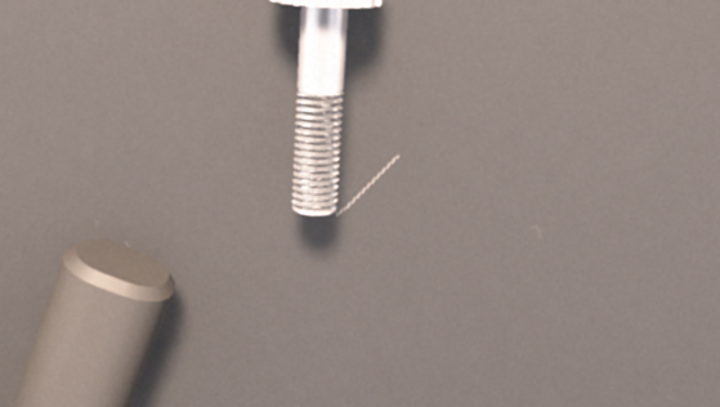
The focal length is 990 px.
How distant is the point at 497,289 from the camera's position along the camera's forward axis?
0.777ft

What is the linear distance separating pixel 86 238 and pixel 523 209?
0.10 metres

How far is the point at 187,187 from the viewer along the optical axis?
22.8 cm

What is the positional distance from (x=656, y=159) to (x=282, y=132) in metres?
0.09

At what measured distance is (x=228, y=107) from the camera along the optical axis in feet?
0.73

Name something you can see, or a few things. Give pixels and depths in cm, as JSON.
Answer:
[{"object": "bolt", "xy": [321, 63], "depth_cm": 20.3}]

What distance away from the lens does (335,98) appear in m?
0.21

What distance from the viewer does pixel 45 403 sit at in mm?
218

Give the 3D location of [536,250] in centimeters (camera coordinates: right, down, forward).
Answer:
(4.1, 1.1, 23.4)

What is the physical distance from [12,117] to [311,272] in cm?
7.7

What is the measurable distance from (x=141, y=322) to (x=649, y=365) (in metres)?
0.12

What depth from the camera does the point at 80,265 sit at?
0.694 ft

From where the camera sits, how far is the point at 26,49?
0.713 feet

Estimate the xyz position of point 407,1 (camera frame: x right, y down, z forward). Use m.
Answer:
(0.010, -0.044, 0.216)

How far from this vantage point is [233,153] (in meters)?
0.23
